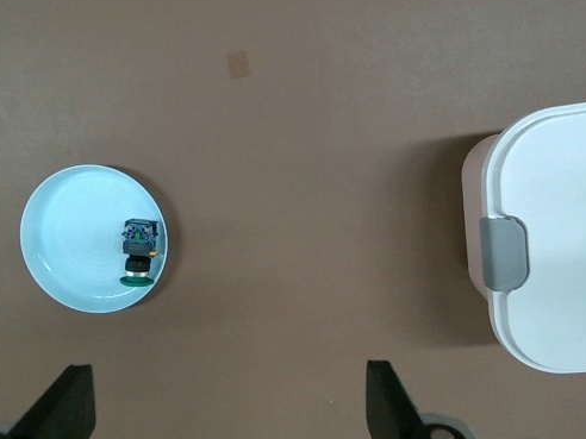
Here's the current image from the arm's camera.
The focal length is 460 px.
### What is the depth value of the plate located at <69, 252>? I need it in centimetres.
58 centimetres

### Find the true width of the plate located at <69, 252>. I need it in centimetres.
19 centimetres

